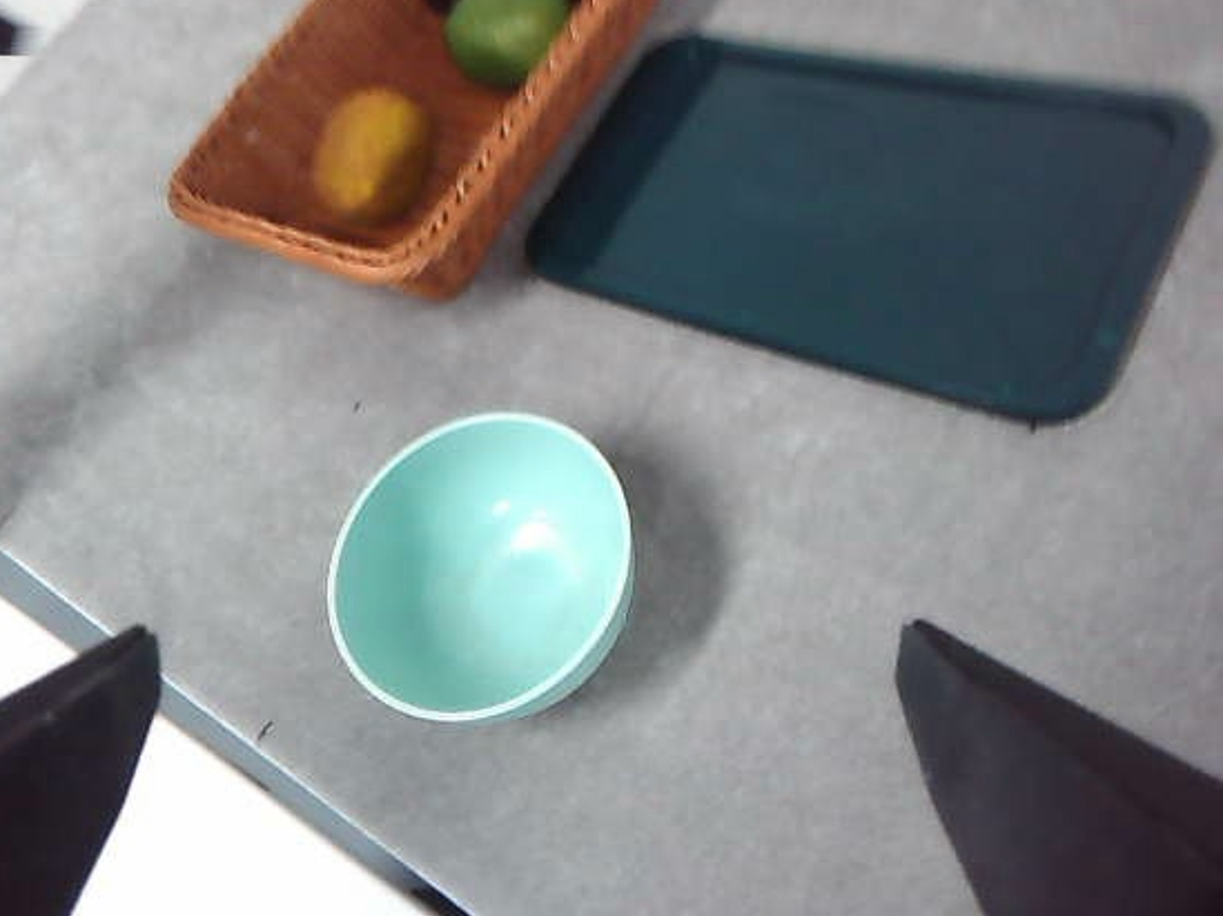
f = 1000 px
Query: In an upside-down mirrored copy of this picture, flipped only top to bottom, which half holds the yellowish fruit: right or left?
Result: left
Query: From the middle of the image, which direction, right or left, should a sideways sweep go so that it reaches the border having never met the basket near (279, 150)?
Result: right
